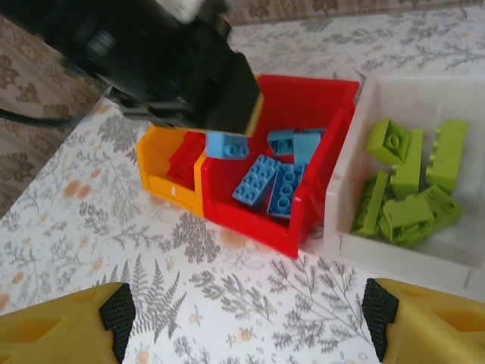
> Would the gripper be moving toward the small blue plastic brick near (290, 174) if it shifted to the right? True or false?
true
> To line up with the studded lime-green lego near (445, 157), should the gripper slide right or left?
right
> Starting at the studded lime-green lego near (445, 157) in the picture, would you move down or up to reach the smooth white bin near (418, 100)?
up
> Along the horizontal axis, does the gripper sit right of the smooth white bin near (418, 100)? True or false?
false
